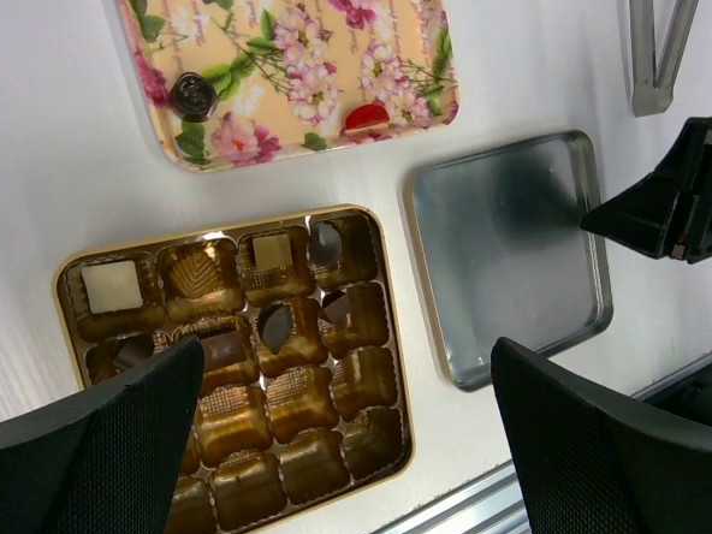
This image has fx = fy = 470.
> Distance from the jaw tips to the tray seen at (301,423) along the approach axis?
44 millimeters
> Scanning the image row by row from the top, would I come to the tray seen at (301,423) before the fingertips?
no
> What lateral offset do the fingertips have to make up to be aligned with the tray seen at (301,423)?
left 31 millimeters
